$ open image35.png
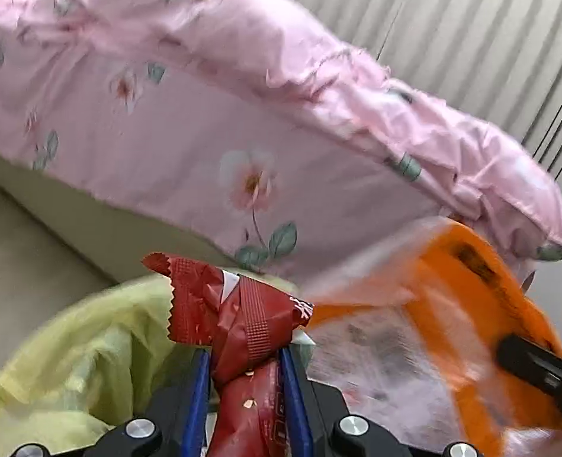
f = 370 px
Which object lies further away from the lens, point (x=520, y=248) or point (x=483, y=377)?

Point (x=520, y=248).

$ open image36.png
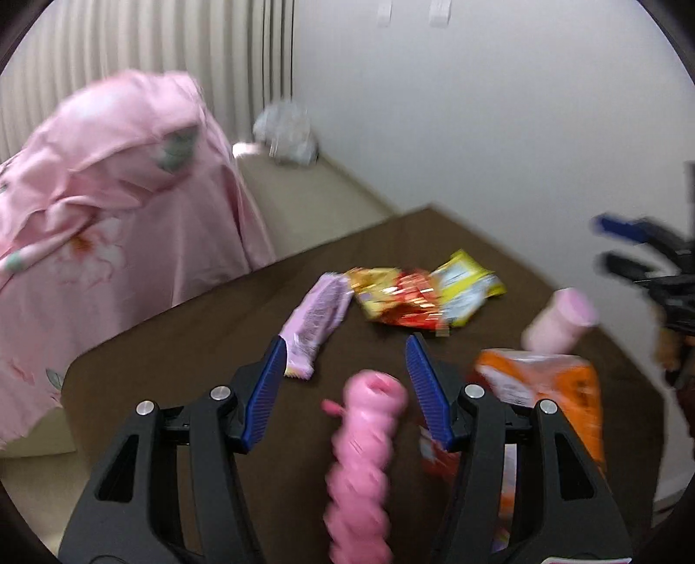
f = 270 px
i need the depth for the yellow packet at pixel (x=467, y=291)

25.4 cm.

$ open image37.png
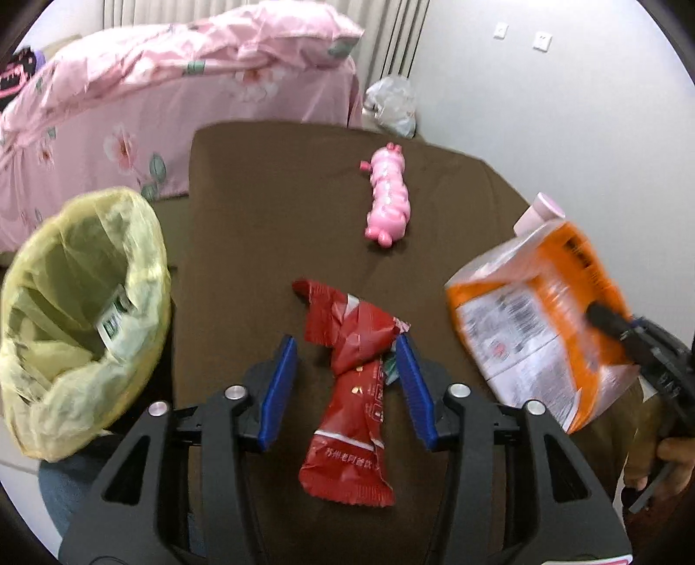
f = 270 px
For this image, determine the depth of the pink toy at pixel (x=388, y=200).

21.6 cm.

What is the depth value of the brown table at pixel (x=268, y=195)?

21.9 cm.

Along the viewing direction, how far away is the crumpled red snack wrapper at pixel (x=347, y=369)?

11.6 cm.

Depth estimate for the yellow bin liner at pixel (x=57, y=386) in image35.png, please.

16.3 cm.

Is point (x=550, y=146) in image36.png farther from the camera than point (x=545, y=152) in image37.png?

No.

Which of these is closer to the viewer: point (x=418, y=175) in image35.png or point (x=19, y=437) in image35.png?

Point (x=19, y=437) in image35.png.

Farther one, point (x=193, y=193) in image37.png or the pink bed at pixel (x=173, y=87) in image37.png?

The pink bed at pixel (x=173, y=87) in image37.png.

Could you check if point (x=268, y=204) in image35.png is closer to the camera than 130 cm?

Yes.

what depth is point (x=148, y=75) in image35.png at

57.1 cm.

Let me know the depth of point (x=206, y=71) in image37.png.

30.4 cm.

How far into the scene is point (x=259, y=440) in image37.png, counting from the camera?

6.0 cm.

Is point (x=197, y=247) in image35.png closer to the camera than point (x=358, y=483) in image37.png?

No.

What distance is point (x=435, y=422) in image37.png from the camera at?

6.6 cm.

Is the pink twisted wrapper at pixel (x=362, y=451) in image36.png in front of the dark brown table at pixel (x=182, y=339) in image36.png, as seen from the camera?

Yes.

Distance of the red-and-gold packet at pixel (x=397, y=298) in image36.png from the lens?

21.5 cm.

